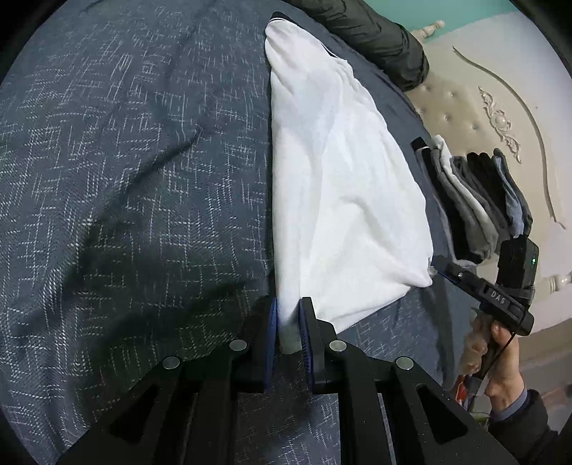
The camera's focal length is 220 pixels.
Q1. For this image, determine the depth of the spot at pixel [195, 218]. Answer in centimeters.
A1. ~10.6 cm.

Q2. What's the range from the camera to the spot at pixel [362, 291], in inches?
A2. ~6.2 in.

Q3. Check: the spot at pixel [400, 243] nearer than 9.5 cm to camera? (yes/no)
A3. No.

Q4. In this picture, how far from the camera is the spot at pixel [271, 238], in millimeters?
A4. ~135 mm.

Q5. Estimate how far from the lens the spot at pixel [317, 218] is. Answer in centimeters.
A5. ~15.2 cm.

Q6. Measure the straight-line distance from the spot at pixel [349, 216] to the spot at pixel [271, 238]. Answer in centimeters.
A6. ~7.1 cm.

